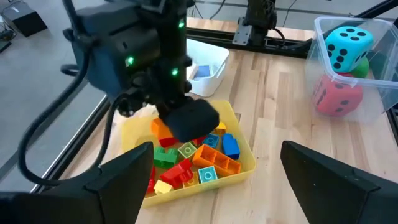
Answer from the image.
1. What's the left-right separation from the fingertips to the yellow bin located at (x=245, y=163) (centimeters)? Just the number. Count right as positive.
8.3
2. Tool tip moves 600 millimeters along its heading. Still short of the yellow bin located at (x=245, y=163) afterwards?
nope
